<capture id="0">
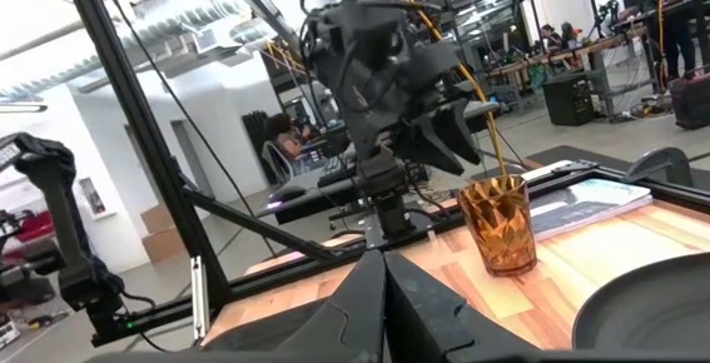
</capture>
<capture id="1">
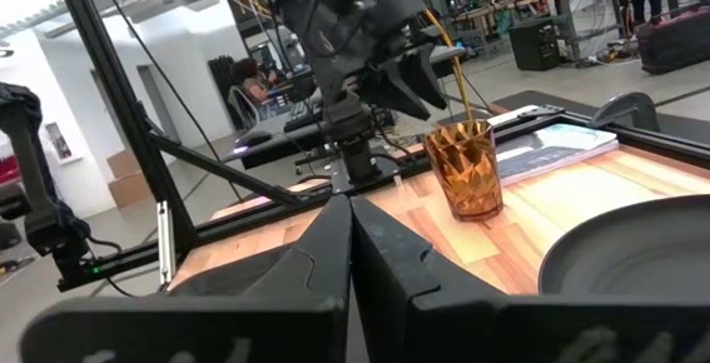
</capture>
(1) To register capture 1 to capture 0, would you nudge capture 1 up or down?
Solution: down
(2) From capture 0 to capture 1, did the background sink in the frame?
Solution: no
